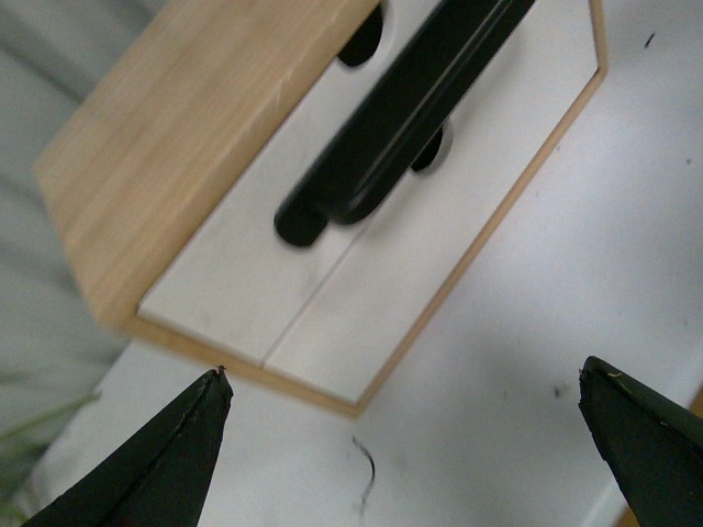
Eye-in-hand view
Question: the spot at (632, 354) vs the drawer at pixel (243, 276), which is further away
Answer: The spot at (632, 354) lies farther out.

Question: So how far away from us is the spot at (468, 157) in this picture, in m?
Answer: 0.27 m, roughly.

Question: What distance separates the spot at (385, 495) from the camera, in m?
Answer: Roughly 0.29 m.

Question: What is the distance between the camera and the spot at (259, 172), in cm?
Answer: Estimated at 19 cm.

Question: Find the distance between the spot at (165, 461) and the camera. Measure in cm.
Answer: About 7 cm.

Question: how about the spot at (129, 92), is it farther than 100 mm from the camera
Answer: yep

